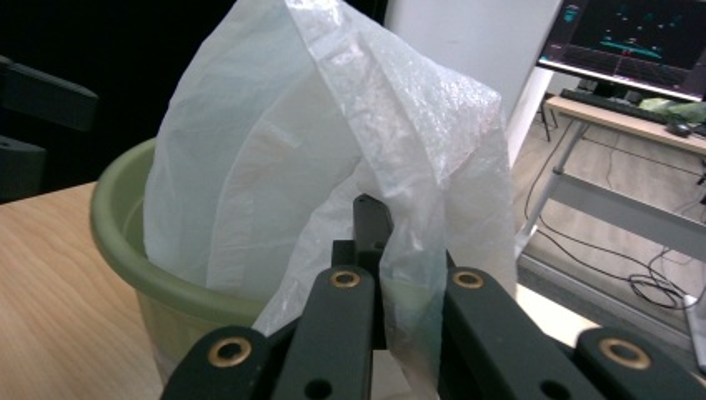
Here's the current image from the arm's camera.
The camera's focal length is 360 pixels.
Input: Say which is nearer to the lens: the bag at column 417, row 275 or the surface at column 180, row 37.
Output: the bag at column 417, row 275
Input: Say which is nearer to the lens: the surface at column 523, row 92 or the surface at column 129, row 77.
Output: the surface at column 129, row 77
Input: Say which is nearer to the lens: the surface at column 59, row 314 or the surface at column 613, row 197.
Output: the surface at column 59, row 314
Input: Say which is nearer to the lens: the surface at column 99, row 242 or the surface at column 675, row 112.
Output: the surface at column 99, row 242
